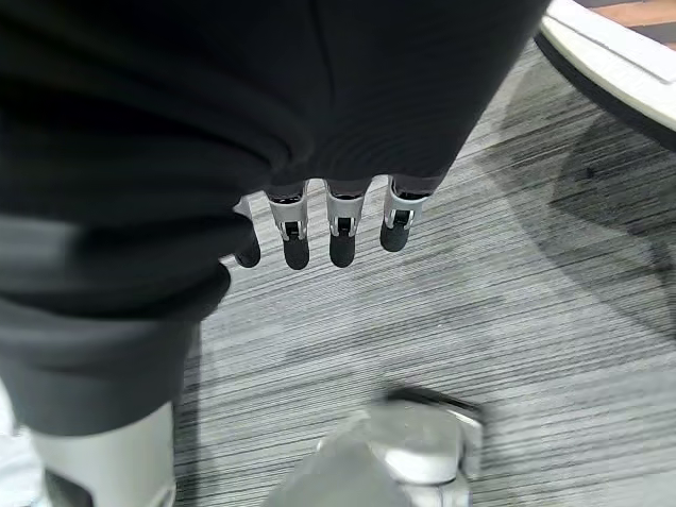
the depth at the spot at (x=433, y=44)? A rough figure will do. It's about 6 cm away.
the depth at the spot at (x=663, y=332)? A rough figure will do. It's about 50 cm away.
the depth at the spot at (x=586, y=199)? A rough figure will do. It's about 57 cm away.
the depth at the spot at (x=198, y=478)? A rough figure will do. It's about 68 cm away.
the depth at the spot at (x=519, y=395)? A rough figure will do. It's about 54 cm away.
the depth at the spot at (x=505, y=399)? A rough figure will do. It's about 54 cm away.
